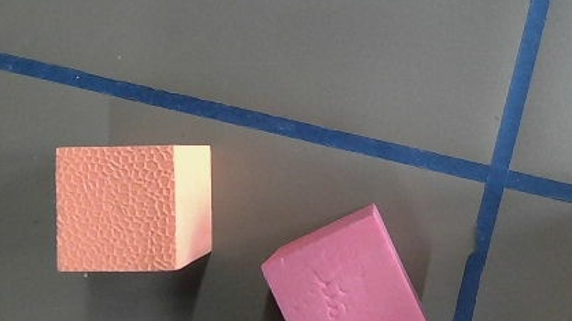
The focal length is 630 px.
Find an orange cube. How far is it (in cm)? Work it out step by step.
Position in the image: (133, 207)
Edges: (56, 209), (211, 209)
Size in the image = 211 - 56 = 155 px
Actual size ~ 8.0 cm
Distance from the camera = focal length * actual size / size in the image = 630 * 8.0 / 155 = 32.5 cm
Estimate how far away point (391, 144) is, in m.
0.352
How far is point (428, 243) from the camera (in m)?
0.351
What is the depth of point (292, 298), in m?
0.298
